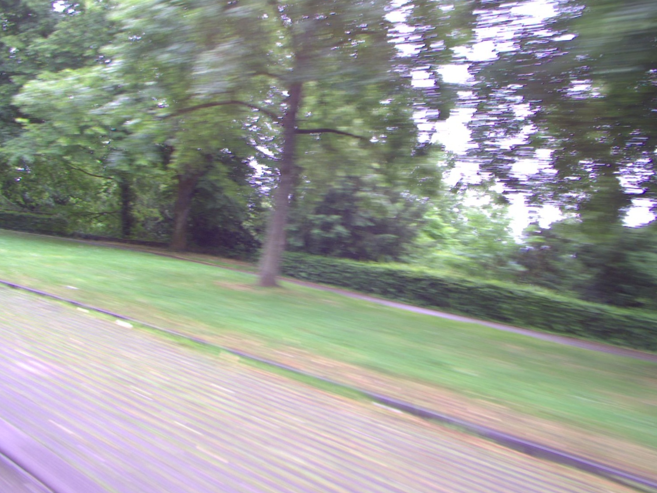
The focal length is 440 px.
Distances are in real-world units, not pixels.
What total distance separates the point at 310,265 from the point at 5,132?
516 inches

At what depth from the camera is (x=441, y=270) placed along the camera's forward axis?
16896 millimetres

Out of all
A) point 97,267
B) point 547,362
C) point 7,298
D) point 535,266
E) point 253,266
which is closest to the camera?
point 547,362

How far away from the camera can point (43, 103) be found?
8.03 metres

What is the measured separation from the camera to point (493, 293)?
47.6ft

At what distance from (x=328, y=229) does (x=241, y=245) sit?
41.2 ft

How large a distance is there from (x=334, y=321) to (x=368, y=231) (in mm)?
11340

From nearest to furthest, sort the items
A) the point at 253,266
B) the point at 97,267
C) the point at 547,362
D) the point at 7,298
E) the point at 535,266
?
the point at 547,362 < the point at 7,298 < the point at 97,267 < the point at 535,266 < the point at 253,266

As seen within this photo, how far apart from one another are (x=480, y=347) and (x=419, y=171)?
6.59 metres

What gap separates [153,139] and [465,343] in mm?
7816

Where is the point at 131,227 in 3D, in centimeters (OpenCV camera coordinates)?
(-1372, -129, 3077)

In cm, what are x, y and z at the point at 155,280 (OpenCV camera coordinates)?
(-388, 74, 984)

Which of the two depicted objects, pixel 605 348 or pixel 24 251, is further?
pixel 24 251

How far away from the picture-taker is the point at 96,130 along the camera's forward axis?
15619 millimetres

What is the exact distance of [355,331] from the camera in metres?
6.87

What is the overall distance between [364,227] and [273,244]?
877 cm

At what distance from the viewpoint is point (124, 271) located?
1093 cm

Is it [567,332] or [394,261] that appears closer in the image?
[567,332]

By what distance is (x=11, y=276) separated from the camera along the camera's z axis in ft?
29.9

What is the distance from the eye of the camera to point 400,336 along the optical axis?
6.97 meters

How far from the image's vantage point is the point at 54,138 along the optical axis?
50.0 feet

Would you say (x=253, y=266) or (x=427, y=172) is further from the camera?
(x=253, y=266)

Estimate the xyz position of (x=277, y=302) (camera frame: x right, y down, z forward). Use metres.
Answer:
(-1.04, 1.11, 9.02)
